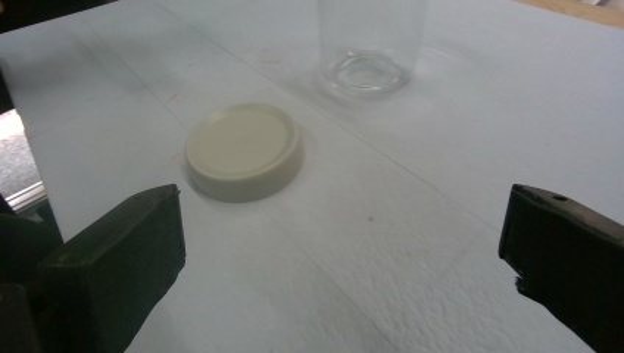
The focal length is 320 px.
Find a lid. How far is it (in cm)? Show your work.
Pixel: (243, 150)
Endpoints: (186, 167), (300, 139)
Size in the image = √((300 − 186)² + (167 − 139)²) = 117 px
Actual size ≈ 7.9 cm
Depth = focal length × actual size ÷ size in the image = 320 × 7.9 ÷ 117 = 21.6 cm
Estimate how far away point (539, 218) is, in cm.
7.3
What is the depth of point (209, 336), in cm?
16.1
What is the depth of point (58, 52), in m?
0.367
